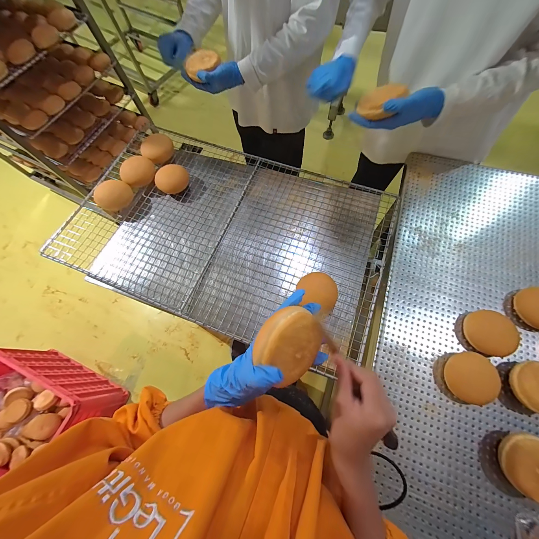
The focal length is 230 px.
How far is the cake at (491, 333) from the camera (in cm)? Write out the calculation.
Opposite edges: (462, 333), (519, 333)
True size: about 12.7 cm
Size in pixels = 519 - 462 = 57 px
Distance from the camera = focal length * true size / size in pixels = 230 * 12.7 / 57 = 51.2 cm
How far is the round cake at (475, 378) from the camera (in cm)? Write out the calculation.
Opposite edges: (443, 378), (500, 378)
True size: about 12.1 cm
Size in pixels = 500 - 443 = 57 px
Distance from the camera = focal length * true size / size in pixels = 230 * 12.1 / 57 = 48.8 cm
